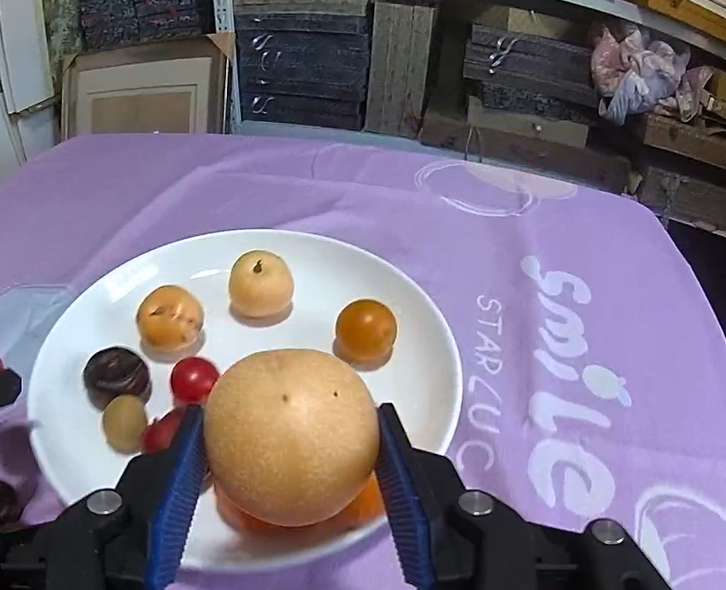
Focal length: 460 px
Query: Estimate how far the spot at pixel <379, 138> lies from the spot at pixel <180, 129> in the physical scene.
1) 60.0 centimeters
2) 13.4 centimeters
3) 28.3 centimeters
Result: 1
Query: Estimate how far the spot at pixel <503, 92> lies from the spot at pixel <6, 463> in the physical scene.
1) 68.8 centimeters
2) 127.4 centimeters
3) 235.9 centimeters
4) 436.7 centimeters
Result: 2
Query: Estimate how far the spot at pixel <129, 119> lies from the spot at pixel <402, 157> in the physical scene.
1) 109.1 centimeters
2) 474.6 centimeters
3) 227.5 centimeters
Result: 1
Query: Please determine whether the spot at pixel <379, 138> is closer to the camera than the spot at pixel <503, 92>.
1) Yes
2) No
Result: 2
Query: Estimate depth: the spot at pixel <129, 119>.
1) 75.6 centimeters
2) 124.0 centimeters
Result: 2
Query: Need depth of the spot at pixel <402, 157> from the camera.
1) 31.6 centimeters
2) 58.7 centimeters
3) 17.0 centimeters
4) 9.1 centimeters
Result: 2
